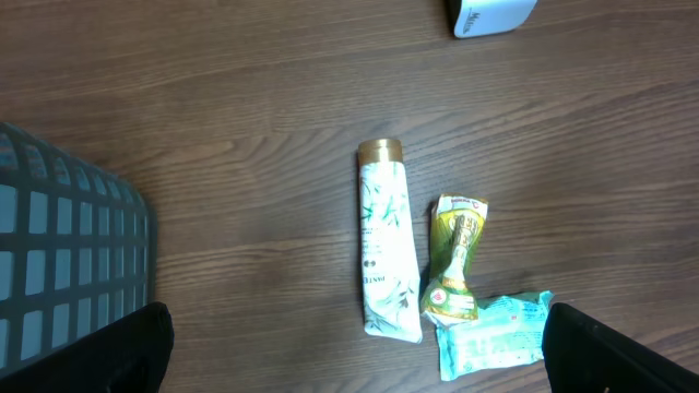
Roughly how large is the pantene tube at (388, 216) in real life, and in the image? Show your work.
Real size ≈ 20.4 cm
Edge pixels: (385, 139), (393, 337)
Apparent size = √((393 − 385)² + (337 − 139)²) = 198 px
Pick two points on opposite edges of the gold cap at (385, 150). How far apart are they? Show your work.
Real size ≈ 4.6 cm
Edge pixels: (359, 153), (401, 149)
Apparent size = √((401 − 359)² + (153 − 149)²) = 42 px
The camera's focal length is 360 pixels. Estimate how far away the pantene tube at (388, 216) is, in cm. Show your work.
Depth = focal length × real size ÷ apparent size = 360 × 20.4 ÷ 198 = 37.1 cm
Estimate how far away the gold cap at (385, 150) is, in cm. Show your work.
Depth = focal length × real size ÷ apparent size = 360 × 4.6 ÷ 42 = 39.4 cm
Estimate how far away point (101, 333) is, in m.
0.076
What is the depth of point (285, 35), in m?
0.437
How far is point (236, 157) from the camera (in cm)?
41.6
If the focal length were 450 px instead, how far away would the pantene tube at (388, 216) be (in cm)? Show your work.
Depth = focal length × real size ÷ apparent size = 450 × 20.4 ÷ 198 = 46.4 cm
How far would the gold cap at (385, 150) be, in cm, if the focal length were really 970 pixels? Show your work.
Depth = focal length × real size ÷ apparent size = 970 × 4.6 ÷ 42 = 106.2 cm
